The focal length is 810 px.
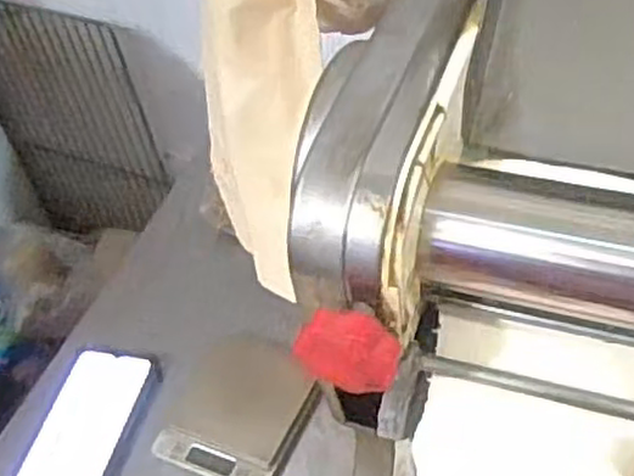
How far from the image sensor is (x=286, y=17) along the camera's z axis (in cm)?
56.5

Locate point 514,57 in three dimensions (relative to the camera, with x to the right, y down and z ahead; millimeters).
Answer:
(104, -94, 426)

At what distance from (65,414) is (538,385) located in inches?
17.92

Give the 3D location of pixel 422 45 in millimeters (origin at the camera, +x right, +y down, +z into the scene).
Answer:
(52, -93, 397)

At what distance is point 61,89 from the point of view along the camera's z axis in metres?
1.26

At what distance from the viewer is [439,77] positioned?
1.239ft

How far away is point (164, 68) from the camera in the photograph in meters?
1.11

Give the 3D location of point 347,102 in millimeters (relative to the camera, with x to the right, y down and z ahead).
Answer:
(15, -63, 381)

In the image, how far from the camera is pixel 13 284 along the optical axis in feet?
3.56

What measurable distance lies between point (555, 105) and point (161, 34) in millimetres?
757

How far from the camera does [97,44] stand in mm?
1149

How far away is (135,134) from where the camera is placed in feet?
4.08

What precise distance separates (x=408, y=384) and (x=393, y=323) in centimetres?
11.7

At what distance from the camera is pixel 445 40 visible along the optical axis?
1.300 feet

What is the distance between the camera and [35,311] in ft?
3.52

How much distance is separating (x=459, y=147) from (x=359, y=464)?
10.36 inches
